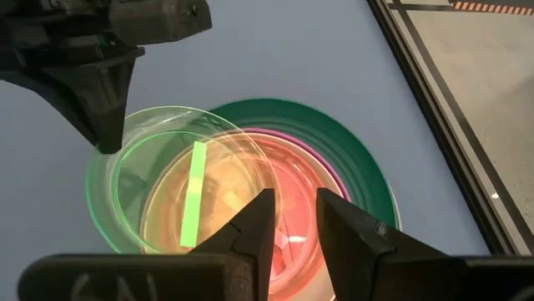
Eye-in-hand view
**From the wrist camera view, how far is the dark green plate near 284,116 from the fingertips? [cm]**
22.0

